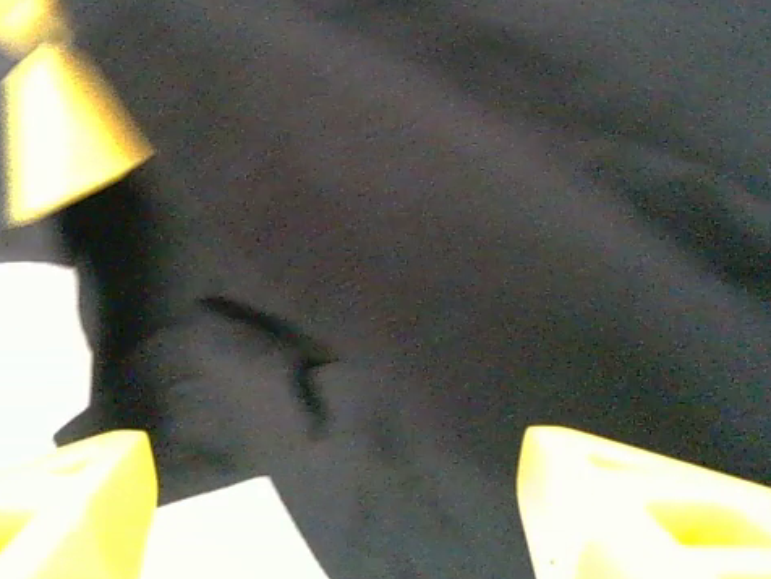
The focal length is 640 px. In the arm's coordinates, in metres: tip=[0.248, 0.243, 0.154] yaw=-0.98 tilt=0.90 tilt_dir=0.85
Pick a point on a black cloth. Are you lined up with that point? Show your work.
Black cloth: pixel (491, 102)
Spot straight below the gripper: (461, 478)
Offset right in the picture ≈ 0.026 m
Offset up in the picture ≈ 0.144 m
Picture right, in the arm's axes = (cos(yaw), sin(yaw)) = (cos(-0.98), sin(-0.98)) = (0.557, -0.830)
Picture up, in the arm's axes = (-sin(yaw), cos(yaw)) = (0.830, 0.557)
Move = offset right * picture right + offset up * picture up = 0.026 * (0.557, -0.830) + 0.144 * (0.830, 0.557) = (0.134, 0.059) m
New position = tip + move = (0.248, 0.243) + (0.134, 0.059) = (0.382, 0.302) m
Length of the move = sqrt(0.134^2 + 0.059^2) = 0.146 m
Lined up (within 0.02 m)? 0.146 >= 0.02, so no
